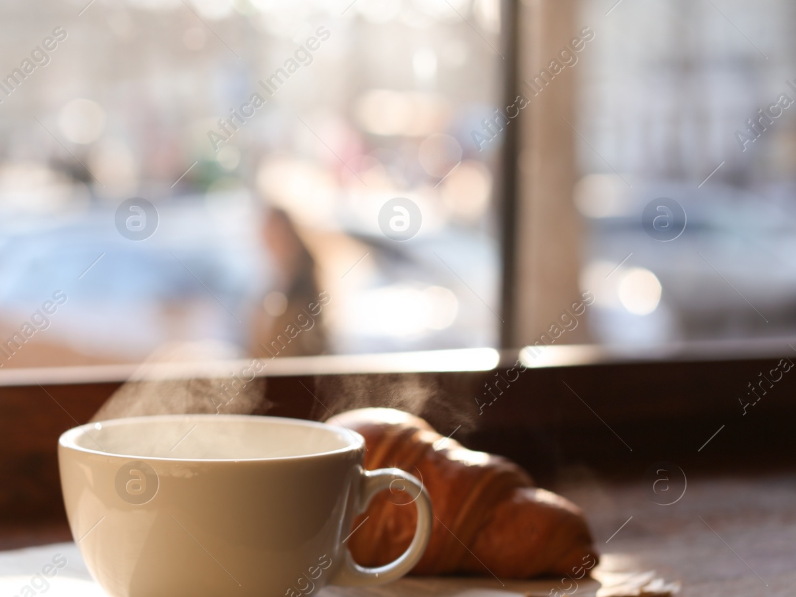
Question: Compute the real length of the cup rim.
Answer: 10.4cm

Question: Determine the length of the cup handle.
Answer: 4.1cm

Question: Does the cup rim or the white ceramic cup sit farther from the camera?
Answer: the cup rim

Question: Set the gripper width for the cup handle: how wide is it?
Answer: 2.7cm

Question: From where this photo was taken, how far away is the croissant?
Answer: 55.6cm

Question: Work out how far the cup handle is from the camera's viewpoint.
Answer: 49.6cm

